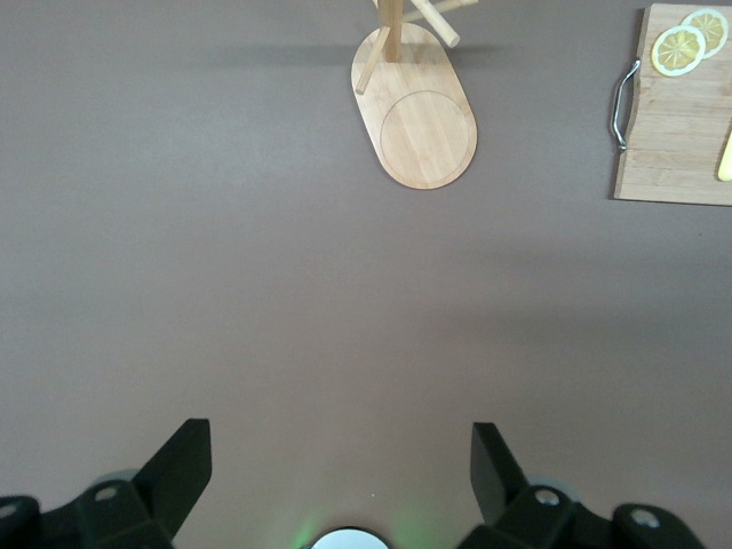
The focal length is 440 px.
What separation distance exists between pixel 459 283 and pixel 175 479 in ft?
1.801

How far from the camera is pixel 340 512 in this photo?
719 mm

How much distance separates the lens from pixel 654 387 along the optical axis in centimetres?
65.6

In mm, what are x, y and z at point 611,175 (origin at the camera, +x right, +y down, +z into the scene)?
(330, -142, 601)

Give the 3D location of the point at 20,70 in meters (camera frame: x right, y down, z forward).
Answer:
(-0.480, -0.287, 0.605)

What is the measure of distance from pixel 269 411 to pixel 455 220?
1.332 feet

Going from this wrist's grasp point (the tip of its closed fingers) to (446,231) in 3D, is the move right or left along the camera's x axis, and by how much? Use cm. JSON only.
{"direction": "right", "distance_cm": 11.9}

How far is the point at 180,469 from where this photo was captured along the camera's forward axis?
127mm

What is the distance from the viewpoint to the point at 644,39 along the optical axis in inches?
21.78

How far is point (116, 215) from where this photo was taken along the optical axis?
0.640 m

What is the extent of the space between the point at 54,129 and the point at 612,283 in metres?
0.820

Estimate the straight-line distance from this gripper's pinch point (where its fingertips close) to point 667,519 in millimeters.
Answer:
103

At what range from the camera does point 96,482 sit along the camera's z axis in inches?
28.61

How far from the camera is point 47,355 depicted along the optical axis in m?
0.686

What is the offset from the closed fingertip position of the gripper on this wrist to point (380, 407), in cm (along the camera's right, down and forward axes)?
(2.7, 13.5, 51.7)

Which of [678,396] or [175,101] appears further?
[678,396]

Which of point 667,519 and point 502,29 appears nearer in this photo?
point 667,519

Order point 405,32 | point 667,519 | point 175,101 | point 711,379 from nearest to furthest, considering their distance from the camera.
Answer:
point 667,519 < point 405,32 < point 175,101 < point 711,379

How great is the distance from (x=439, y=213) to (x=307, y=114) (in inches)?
8.92

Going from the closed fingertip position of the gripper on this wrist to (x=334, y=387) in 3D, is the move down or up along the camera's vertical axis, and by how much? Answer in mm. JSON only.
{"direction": "down", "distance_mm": 103}

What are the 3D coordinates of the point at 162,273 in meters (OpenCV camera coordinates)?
(-0.306, -0.008, 0.654)

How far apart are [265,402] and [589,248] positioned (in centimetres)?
53.0

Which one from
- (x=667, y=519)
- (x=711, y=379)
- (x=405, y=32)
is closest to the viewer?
(x=667, y=519)

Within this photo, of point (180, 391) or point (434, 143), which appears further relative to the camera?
point (180, 391)

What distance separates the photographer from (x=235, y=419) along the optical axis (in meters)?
0.695

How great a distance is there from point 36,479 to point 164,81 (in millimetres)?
674

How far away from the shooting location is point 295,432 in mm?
696
